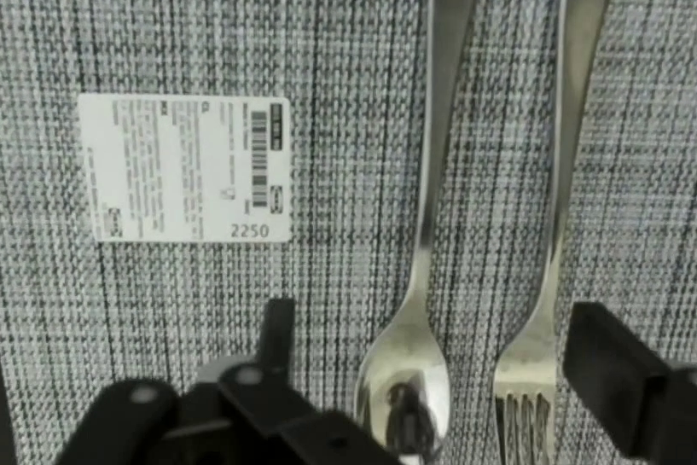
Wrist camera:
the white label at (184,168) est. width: 6 cm
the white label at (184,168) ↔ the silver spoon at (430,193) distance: 8 cm
